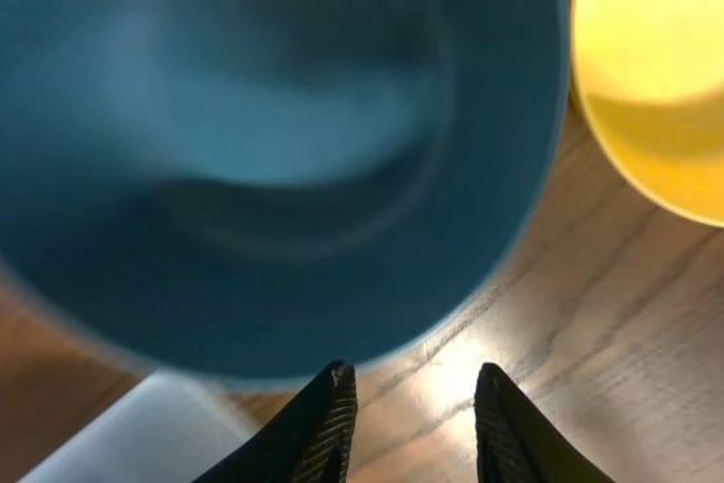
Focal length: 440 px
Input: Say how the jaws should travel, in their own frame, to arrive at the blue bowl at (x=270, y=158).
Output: Left 5.6 cm; up 2.9 cm; forward 9.8 cm.
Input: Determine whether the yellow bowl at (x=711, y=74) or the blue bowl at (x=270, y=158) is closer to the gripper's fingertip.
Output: The blue bowl.
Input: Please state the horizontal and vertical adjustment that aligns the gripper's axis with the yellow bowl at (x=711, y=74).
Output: Right 10.8 cm; up 6.1 cm.
